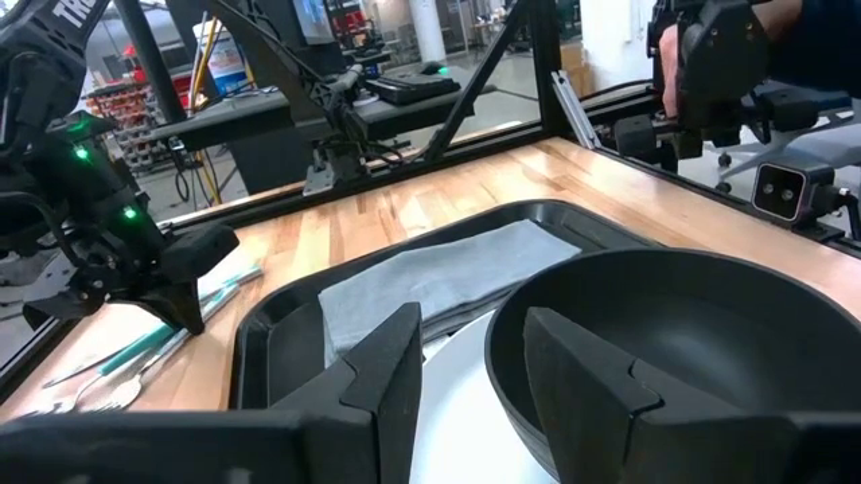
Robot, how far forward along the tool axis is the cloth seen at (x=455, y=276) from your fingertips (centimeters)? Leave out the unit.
26.7
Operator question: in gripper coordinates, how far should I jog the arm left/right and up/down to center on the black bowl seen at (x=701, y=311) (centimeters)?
right by 13.6, down by 5.9
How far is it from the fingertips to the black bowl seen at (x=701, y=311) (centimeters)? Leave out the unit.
18.8
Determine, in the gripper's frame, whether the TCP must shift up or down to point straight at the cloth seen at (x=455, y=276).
down
